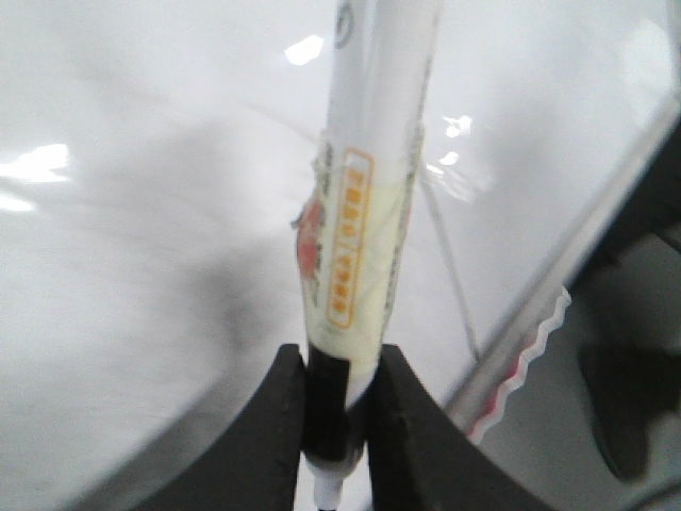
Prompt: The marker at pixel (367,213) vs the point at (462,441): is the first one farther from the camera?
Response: yep

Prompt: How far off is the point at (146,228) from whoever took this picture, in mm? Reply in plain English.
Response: The point at (146,228) is at a depth of 131 mm.

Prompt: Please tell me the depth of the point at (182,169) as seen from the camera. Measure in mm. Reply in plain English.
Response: In camera coordinates, the point at (182,169) has a depth of 136 mm.

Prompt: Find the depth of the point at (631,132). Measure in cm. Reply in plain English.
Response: The z-distance from the camera to the point at (631,132) is 39 cm.

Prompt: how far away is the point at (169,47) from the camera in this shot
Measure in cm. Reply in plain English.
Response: From where the picture was taken, the point at (169,47) is about 13 cm away.

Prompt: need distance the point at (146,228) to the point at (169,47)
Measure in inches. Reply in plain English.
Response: Straight-line distance, the point at (146,228) to the point at (169,47): 2 in.

